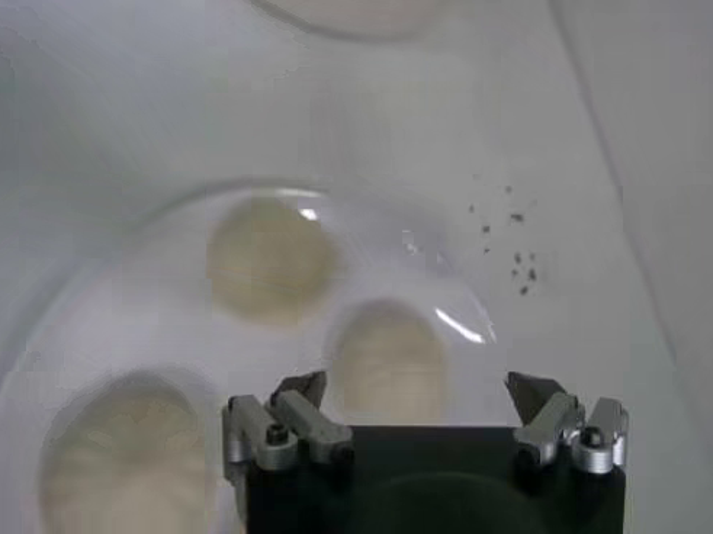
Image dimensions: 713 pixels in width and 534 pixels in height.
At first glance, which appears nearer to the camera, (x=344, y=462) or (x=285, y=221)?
(x=344, y=462)

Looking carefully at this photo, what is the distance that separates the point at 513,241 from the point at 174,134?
0.966ft

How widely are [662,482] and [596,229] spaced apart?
24.3cm

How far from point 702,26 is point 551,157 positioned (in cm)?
17.2

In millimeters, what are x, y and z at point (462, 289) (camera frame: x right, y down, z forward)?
(84, 18, 369)

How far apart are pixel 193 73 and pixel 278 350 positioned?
0.726 feet

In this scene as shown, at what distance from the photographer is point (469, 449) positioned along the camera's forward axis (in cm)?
15.1

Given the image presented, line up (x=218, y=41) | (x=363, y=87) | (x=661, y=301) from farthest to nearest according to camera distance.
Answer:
(x=661, y=301) > (x=363, y=87) > (x=218, y=41)

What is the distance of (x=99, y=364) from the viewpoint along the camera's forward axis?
28.4cm

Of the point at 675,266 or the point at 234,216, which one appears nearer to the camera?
the point at 234,216

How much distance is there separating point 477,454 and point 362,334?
203 mm

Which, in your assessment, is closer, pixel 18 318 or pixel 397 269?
pixel 18 318

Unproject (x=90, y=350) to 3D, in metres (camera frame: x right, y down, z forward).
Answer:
(-0.151, 0.048, 0.283)

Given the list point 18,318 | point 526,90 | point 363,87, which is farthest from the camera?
point 526,90

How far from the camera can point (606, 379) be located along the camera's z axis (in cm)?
41.8

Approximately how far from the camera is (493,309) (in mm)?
400

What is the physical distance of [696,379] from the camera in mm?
431

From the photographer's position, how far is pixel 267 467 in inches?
5.59

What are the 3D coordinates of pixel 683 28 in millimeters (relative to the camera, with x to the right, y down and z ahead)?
(311, -228, 426)

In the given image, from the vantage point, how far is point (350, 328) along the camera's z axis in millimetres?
346

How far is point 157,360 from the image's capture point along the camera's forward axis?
29.8cm

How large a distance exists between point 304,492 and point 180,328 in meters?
0.200

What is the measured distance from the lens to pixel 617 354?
43.1 centimetres
